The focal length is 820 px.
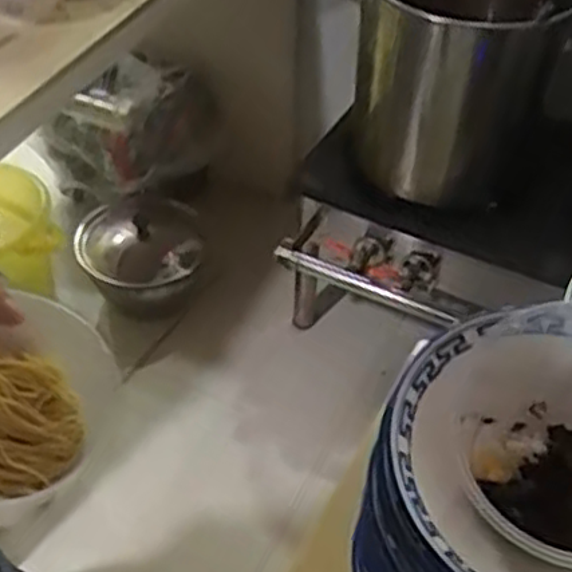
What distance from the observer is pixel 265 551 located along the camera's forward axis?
149.2cm

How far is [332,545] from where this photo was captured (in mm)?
1463

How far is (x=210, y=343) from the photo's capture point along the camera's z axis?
1537 mm

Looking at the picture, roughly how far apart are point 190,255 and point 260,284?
0.241 m

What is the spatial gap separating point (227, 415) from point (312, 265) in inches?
13.25

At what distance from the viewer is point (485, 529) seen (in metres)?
0.448

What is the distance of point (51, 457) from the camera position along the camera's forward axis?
0.499 metres

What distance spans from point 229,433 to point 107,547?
30.7cm

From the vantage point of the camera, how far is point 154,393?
5.079ft

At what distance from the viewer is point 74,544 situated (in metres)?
1.472

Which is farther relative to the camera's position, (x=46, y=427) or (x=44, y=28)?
(x=44, y=28)

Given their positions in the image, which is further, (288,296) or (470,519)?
(288,296)

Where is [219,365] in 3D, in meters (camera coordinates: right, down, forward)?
(-0.125, 0.150, 1.530)

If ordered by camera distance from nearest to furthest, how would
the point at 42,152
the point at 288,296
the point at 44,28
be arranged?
1. the point at 44,28
2. the point at 288,296
3. the point at 42,152

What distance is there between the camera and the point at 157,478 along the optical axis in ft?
5.021

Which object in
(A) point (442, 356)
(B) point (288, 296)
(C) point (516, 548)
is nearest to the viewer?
(C) point (516, 548)

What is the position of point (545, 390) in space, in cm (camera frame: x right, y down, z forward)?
(15.9, 6.5, 50.1)

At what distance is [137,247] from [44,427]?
3.847 ft

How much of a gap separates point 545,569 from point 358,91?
1022 mm

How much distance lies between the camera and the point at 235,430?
1525 mm

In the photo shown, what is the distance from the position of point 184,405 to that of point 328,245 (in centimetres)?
40.5

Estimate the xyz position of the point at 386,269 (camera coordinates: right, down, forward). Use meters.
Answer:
(0.174, -0.025, 1.434)

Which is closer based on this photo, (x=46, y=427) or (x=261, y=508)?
(x=46, y=427)
